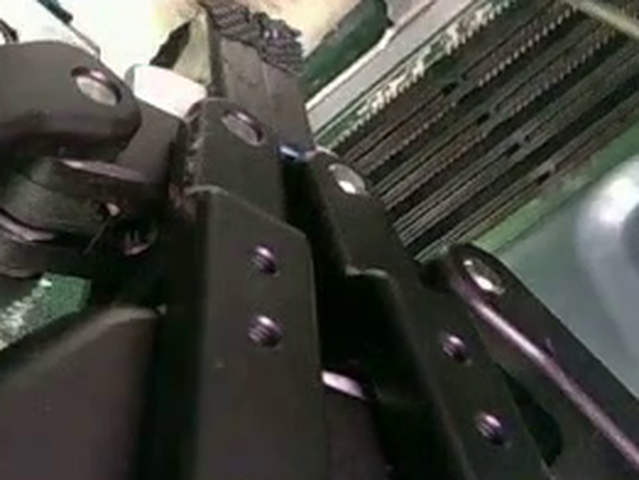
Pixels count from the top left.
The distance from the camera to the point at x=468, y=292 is 12 cm.
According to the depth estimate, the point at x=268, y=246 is 10 cm from the camera.
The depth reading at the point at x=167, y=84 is 13 cm.
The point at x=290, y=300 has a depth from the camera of 9 cm.
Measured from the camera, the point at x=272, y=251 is 10 cm away.
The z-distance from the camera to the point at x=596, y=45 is 19 cm.
